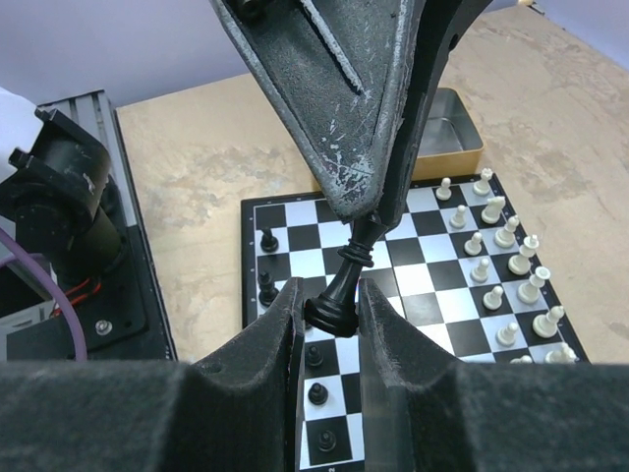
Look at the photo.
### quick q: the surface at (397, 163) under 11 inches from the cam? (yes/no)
Yes.

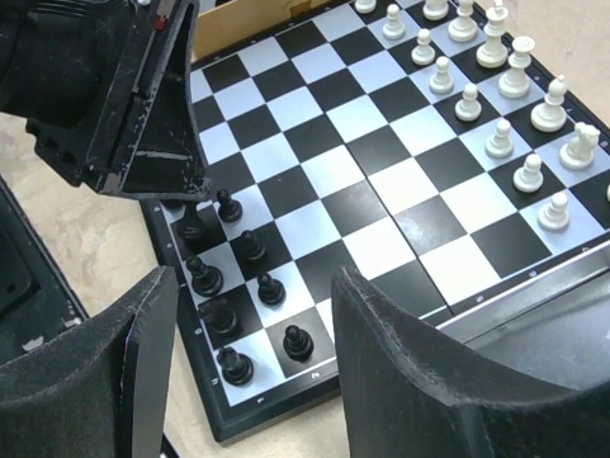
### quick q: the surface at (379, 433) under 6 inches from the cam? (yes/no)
Yes.

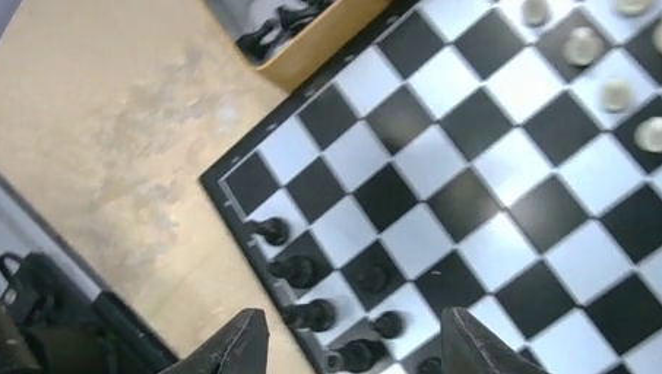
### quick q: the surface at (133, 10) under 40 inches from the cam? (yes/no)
Yes.

